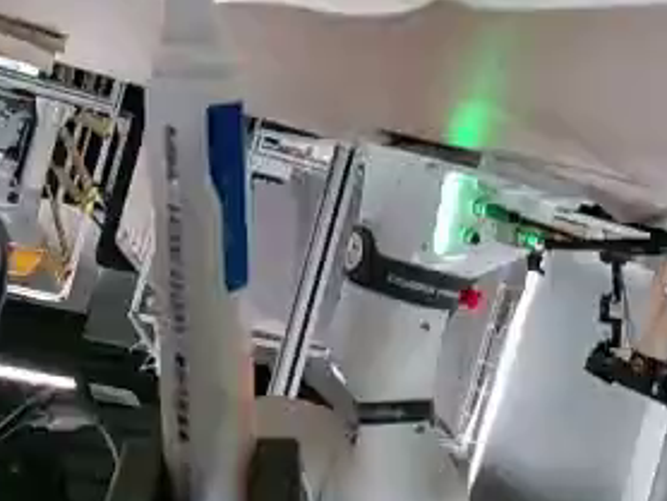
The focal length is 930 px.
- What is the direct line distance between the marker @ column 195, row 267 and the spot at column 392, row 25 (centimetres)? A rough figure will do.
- 19 cm.
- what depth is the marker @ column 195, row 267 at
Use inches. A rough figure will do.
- 5 in.
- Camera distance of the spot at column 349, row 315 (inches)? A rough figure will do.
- 35 in.
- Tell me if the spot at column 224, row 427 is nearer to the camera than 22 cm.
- Yes.
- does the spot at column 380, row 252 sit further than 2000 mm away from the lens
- No.
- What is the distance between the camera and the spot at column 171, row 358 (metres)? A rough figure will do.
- 0.13 m.
